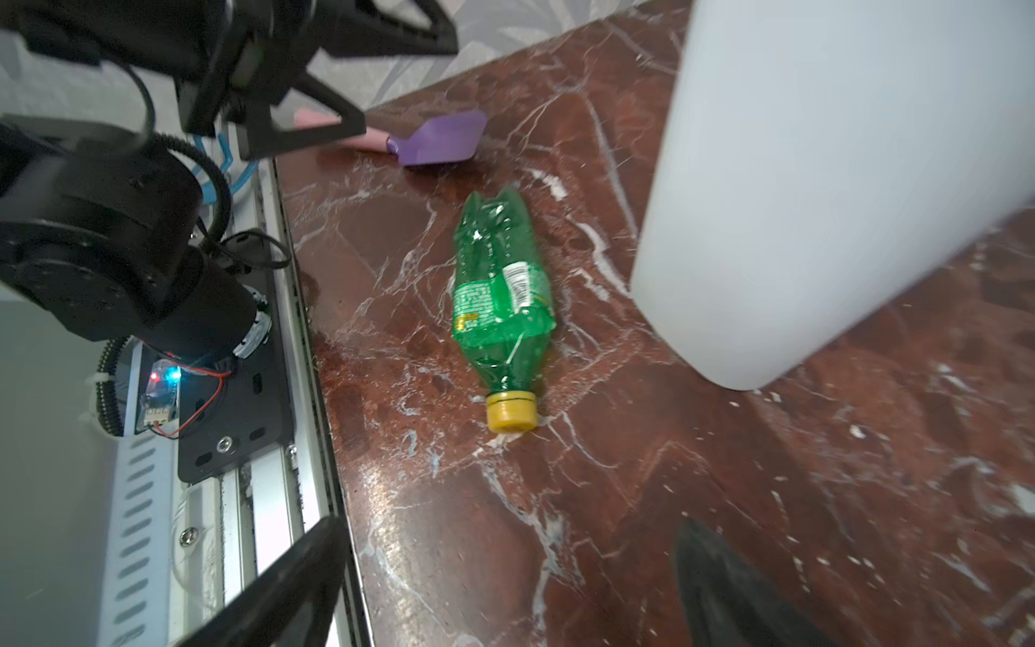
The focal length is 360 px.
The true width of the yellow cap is 1.1 in.
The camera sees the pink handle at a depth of 14.5 in.
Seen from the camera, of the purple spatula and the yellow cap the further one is the purple spatula.
